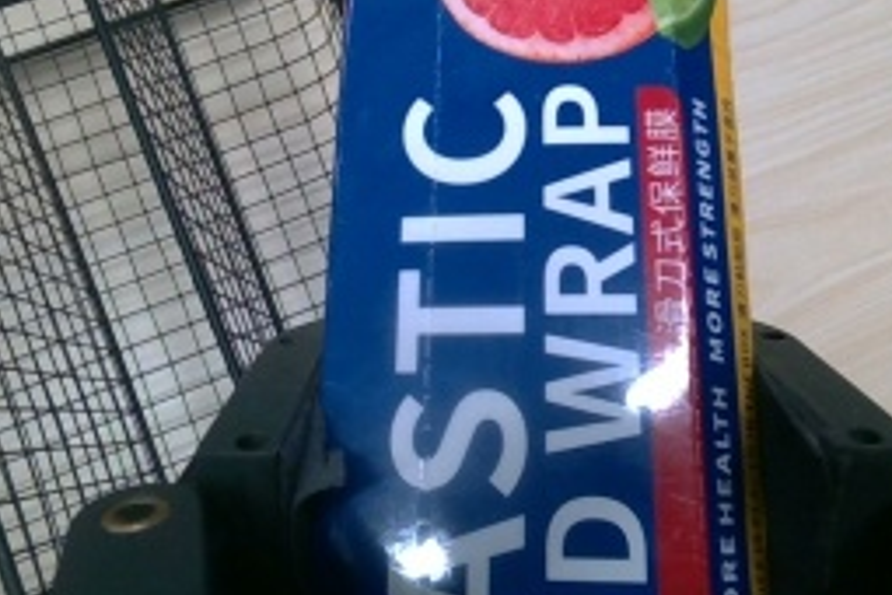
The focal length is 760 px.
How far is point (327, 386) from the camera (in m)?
0.084
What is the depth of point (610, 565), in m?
0.077
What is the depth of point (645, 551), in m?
0.077
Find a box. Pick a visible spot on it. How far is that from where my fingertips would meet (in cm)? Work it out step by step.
Where the fingertips would meet: at (516, 376), depth ~ 11.4 cm
Box: at (540, 579), depth ~ 7.7 cm
Ahead = object depth - fingertip depth = 7.7 - 11.4 = -3.7 cm
Right of the fingertips ~ -0.1 cm
Down from the fingertips ~ 1.8 cm
Distance = sqrt(ahead**2 + right**2 + down**2) = sqrt((-3.7)**2 + (-0.1)**2 + 1.8**2) = 4.1 cm
